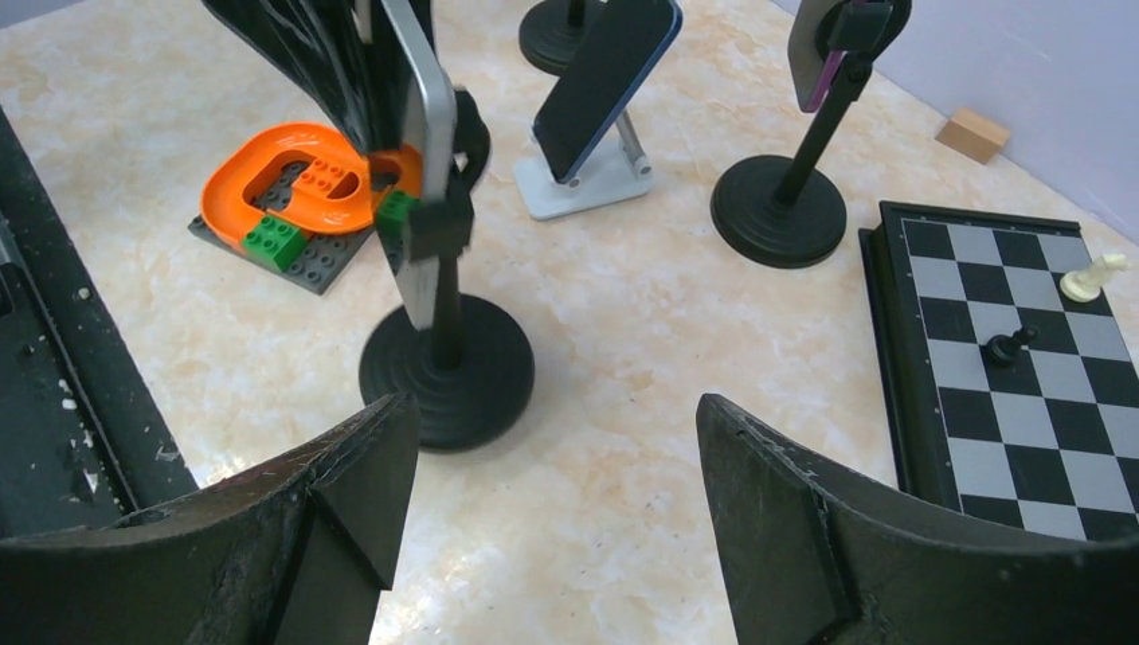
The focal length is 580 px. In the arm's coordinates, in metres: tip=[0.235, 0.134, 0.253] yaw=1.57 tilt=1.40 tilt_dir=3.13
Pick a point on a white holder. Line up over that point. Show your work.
White holder: at (614, 175)
Where the gripper would land: (539, 558)
Gap right in the picture ≈ 0.057 m
Gap up in the picture ≈ 0.307 m
Picture right, in the arm's axes = (cos(yaw), sin(yaw)) = (cos(1.57), sin(1.57)) = (0.001, 1.000)
Picture up, in the arm's axes = (-sin(yaw), cos(yaw)) = (-1.000, 0.001)
Move = gap right * picture right + gap up * picture up = 0.057 * (0.001, 1.000) + 0.307 * (-1.000, 0.001) = (-0.307, 0.057) m
Target = tip + move = (0.235, 0.134) + (-0.307, 0.057) = (-0.072, 0.191) m
Length of the move = sqrt((-0.307)^2 + 0.057^2) = 0.312 m
Lined up already (within 0.02 m)? 0.312 >= 0.02, so no
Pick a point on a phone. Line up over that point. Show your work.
Phone: at (634, 30)
Where the gripper would land: (539, 558)
Gap right in the picture ≈ 0.053 m
Gap up in the picture ≈ 0.302 m
Picture right, in the arm's axes = (cos(yaw), sin(yaw)) = (cos(1.57), sin(1.57)) = (0.001, 1.000)
Picture up, in the arm's axes = (-sin(yaw), cos(yaw)) = (-1.000, 0.001)
Move = gap right * picture right + gap up * picture up = 0.053 * (0.001, 1.000) + 0.302 * (-1.000, 0.001) = (-0.302, 0.053) m
Target = tip + move = (0.235, 0.134) + (-0.302, 0.053) = (-0.067, 0.187) m
Length of the move = sqrt((-0.302)^2 + 0.053^2) = 0.307 m
Lined up already (within 0.02 m)? 0.307 >= 0.02, so no
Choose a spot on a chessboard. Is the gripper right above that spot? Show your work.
Chessboard: at (1014, 436)
Where the gripper would land: (539, 558)
Gap right in the picture ≈ 0.303 m
Gap up in the picture ≈ 0.068 m
Picture right, in the arm's axes = (cos(yaw), sin(yaw)) = (cos(1.57), sin(1.57)) = (0.001, 1.000)
Picture up, in the arm's axes = (-sin(yaw), cos(yaw)) = (-1.000, 0.001)
Move = gap right * picture right + gap up * picture up = 0.303 * (0.001, 1.000) + 0.068 * (-1.000, 0.001) = (-0.068, 0.303) m
Target = tip + move = (0.235, 0.134) + (-0.068, 0.303) = (0.167, 0.437) m
Length of the move = sqrt((-0.068)^2 + 0.303^2) = 0.311 m
Lined up (within 0.02 m)? 0.311 >= 0.02, so no
